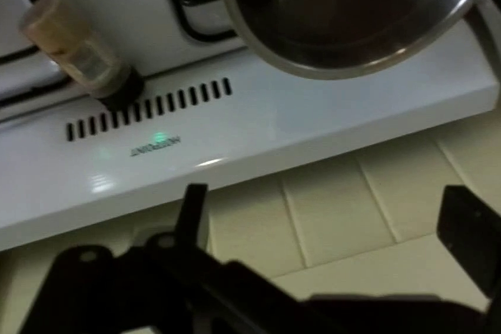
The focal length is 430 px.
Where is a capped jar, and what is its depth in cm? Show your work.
Pixel: (85, 48)
Edges: (65, 72), (101, 34)
Size in the image = √((101 − 65)² + (72 − 34)²) = 52 px
Actual size ≈ 4.2 cm
Distance from the camera = focal length × actual size / size in the image = 430 × 4.2 / 52 = 34.7 cm
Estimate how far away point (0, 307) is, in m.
0.427
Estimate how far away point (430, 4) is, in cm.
30.2
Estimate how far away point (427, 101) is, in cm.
37.6
